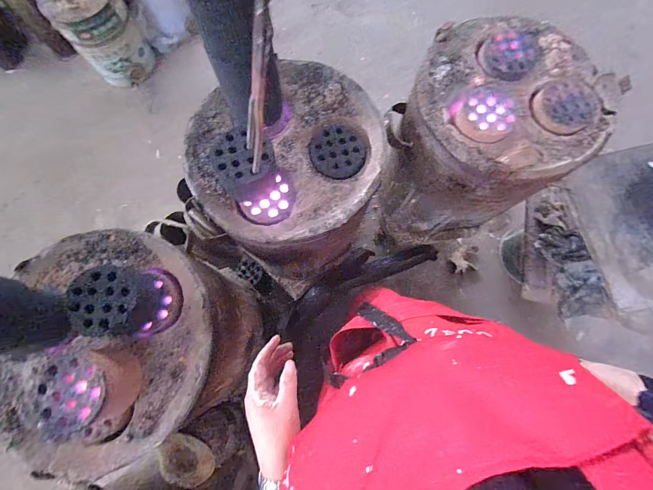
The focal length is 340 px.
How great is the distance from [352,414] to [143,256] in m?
0.468

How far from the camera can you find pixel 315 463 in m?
0.258

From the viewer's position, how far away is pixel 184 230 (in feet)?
2.129

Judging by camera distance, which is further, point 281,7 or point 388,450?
point 281,7

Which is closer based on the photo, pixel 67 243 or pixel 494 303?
pixel 67 243

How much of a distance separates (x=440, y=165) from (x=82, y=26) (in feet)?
4.914

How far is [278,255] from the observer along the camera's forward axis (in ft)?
3.476

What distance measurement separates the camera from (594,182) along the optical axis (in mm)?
833

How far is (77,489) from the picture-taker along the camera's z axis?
0.522 m

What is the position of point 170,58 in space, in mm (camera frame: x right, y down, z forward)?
(-806, -962, 1666)

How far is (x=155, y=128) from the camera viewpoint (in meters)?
1.600

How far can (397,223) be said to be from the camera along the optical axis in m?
1.063

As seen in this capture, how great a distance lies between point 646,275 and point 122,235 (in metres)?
1.100

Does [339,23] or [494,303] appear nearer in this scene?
[494,303]

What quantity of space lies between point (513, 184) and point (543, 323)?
1009mm

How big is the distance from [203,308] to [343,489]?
1.224 ft

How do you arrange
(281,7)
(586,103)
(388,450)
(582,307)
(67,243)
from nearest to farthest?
(388,450) < (67,243) < (586,103) < (582,307) < (281,7)

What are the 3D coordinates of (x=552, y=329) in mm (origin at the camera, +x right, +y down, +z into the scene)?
(906, 336, 1409)

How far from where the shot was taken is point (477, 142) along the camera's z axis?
2.031 ft

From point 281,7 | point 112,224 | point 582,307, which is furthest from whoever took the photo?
point 281,7

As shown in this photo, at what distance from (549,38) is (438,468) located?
2.682 ft

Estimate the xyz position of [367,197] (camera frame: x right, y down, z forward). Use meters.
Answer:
(0.071, -0.085, 0.590)

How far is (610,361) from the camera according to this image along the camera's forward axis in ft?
5.087
